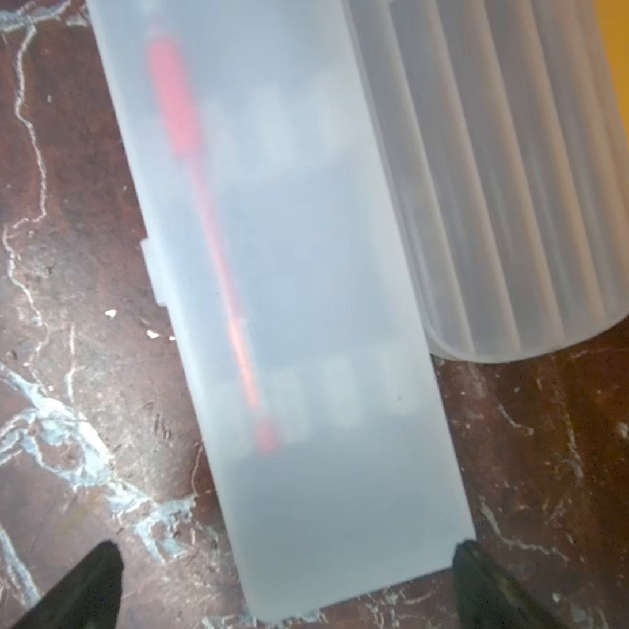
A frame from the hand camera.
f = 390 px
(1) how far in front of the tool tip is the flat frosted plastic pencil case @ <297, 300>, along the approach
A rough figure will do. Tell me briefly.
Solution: That'd be 4 cm.
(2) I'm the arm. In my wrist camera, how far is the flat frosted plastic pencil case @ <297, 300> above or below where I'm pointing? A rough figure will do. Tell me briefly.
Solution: 5 cm up relative to the gripper axis.
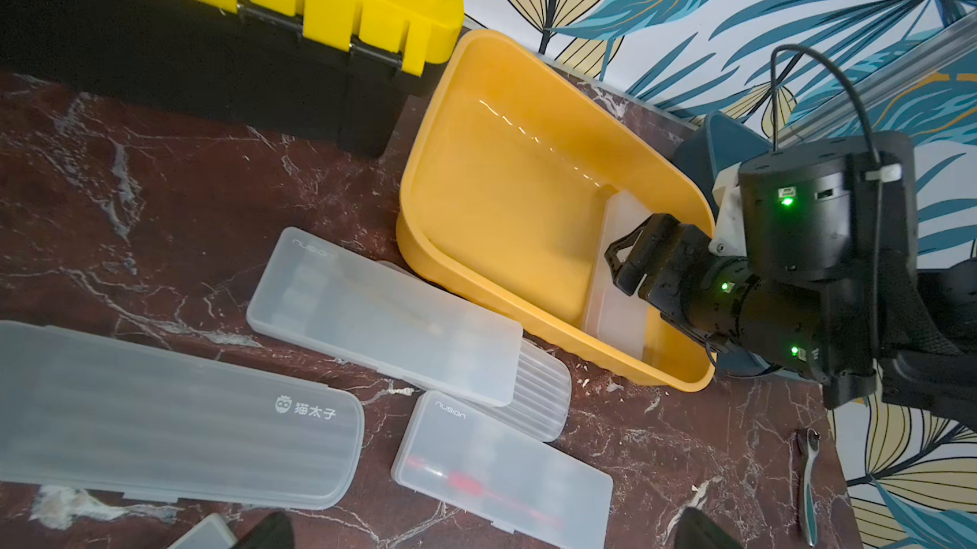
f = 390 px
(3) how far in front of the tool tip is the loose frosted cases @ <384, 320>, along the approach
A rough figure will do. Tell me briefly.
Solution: That'd be 18 cm.
